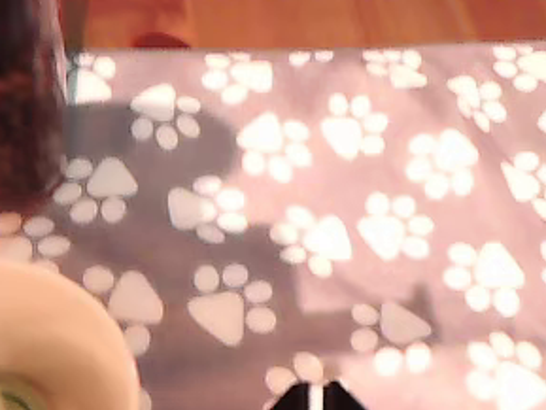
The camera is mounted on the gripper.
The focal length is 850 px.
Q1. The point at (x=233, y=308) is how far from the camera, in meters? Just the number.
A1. 0.312

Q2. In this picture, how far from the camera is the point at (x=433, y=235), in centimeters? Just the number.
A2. 34.9

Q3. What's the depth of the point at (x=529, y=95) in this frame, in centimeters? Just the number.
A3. 40.3

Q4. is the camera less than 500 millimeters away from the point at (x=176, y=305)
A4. Yes.

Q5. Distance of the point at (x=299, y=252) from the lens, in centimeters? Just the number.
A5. 33.4

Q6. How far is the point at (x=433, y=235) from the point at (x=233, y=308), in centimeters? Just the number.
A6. 9.2

